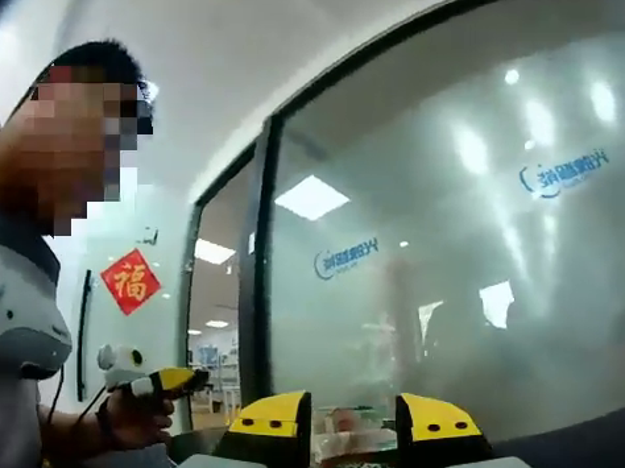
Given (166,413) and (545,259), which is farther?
(545,259)

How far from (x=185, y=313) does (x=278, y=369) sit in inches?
42.42

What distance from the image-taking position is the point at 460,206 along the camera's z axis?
607mm

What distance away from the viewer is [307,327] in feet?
2.75

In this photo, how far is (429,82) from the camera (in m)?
0.83

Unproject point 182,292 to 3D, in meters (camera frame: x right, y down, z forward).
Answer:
(-0.891, 0.367, 1.715)

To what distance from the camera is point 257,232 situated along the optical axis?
3.826 feet

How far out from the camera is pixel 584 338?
12.08 inches

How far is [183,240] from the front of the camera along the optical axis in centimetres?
188.6

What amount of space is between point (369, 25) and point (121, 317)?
2.19 metres

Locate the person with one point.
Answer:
[78,150]

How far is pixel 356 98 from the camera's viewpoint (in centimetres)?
109.0

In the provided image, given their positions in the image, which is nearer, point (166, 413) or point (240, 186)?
point (166, 413)

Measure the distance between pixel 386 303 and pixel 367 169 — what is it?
0.45 metres

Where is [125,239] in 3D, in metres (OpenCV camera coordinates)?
(-1.273, -0.001, 1.581)

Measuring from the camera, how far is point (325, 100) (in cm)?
126.6

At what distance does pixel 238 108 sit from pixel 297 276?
4.468 ft

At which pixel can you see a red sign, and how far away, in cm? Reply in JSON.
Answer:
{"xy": [132, 280], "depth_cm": 150.2}
